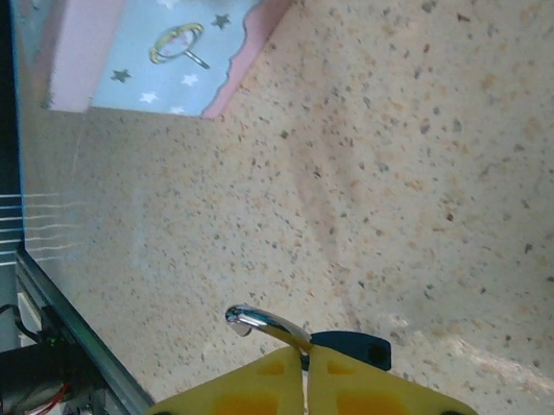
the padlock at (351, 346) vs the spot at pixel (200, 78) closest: padlock at (351, 346)
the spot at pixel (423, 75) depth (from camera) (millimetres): 118
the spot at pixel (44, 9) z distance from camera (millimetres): 145
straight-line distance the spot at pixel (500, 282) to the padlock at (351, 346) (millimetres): 43
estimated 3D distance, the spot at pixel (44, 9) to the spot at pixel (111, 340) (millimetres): 280
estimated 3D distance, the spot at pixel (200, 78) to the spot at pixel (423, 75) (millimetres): 94
